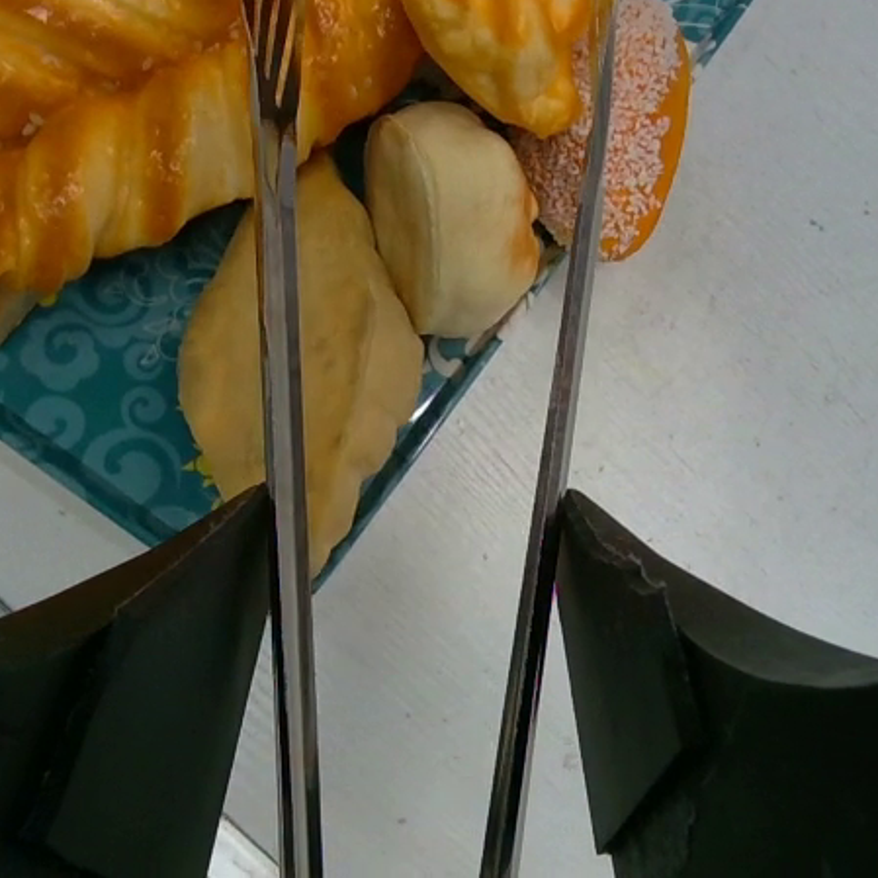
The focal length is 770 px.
how much left or right till im lined up with the sugared bun at pixel (652, 55)
Answer in mm.
Right 76 millimeters
Quick one: fingertip distance to the pale golden roll at pixel (495, 6)? Answer in mm.
156 millimeters
Tell me if the tray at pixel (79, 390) is further right than the fingers.
No
